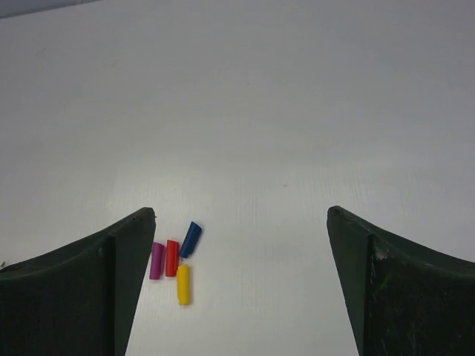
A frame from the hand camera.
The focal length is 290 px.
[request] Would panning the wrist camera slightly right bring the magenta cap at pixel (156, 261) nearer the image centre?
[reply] No.
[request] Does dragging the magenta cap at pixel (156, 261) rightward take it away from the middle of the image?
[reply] No.
